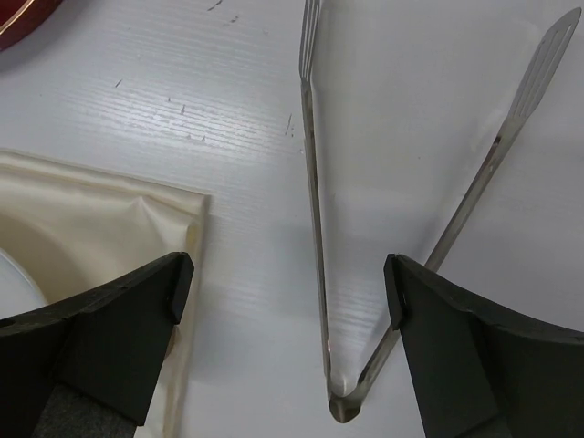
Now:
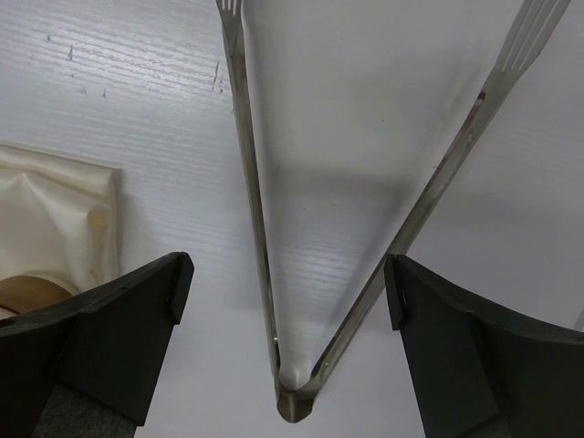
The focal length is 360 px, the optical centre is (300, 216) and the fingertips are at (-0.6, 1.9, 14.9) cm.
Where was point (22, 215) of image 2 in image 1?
[134, 230]
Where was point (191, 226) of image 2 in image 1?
[261, 243]
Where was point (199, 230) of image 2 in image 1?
[267, 246]
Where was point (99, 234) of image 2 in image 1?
[191, 245]
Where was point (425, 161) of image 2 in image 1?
[453, 195]
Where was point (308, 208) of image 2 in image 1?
[355, 242]
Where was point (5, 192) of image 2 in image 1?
[125, 211]
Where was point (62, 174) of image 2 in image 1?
[168, 198]
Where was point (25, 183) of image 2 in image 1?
[140, 205]
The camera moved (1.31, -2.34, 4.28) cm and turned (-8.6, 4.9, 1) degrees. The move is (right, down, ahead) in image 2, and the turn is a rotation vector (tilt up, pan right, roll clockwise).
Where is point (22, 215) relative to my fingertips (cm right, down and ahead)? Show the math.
In image 1: (134, 230)
Lens distortion: small
Corrected for the turn = (134, 230) rotated by (8.6, -4.9, -1) degrees = (94, 179)
Parallax in x = 94 - 22 = 72 px
Pixels from centre = 94 - 300 = -206 px
Depth = (focal length × move right - pixels from centre × move ahead) / parallax = (360 × 1.31 - (-206) × 4.28) / 72 = (471.6 - (-881.68)) / 72 = 1353.28 / 72 = 18.8 cm
Right of the camera ≈ -14.8 cm
Down from the camera ≈ 0.0 cm
From the fingertips = (right, down, depth) - fingertips = (-14.8, 0.0, 18.8) - (-0.6, 1.9, 14.9) = (-14.2, -1.9, 3.9) cm
Between the fingers? no
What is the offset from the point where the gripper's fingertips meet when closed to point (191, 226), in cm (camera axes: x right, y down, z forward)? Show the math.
In image 1: (261, 243)
Lens distortion: small
Corrected for the turn = (261, 243) rotated by (8.6, -4.9, -1) degrees = (229, 190)
Parallax in x = 229 - 191 = 38 px
Pixels from centre = 229 - 300 = -71 px
Depth = (focal length × move right - pixels from centre × move ahead) / parallax = (360 × 1.31 - (-71) × 4.28) / 38 = (471.6 - (-303.88)) / 38 = 775.48 / 38 = 20.4 cm
Right of the camera = (x - centre x) × depth / focal length = (191 - 300) × 20.4 / 360 = -6.2 cm
Down from the camera = (y - centre y) × depth / focal length = (226 - 216) × 20.4 / 360 = 0.6 cm
From the fingertips = (right, down, depth) - fingertips = (-6.2, 0.6, 20.4) - (-0.6, 1.9, 14.9) = (-5.6, -1.3, 5.5) cm
Between the fingers? no
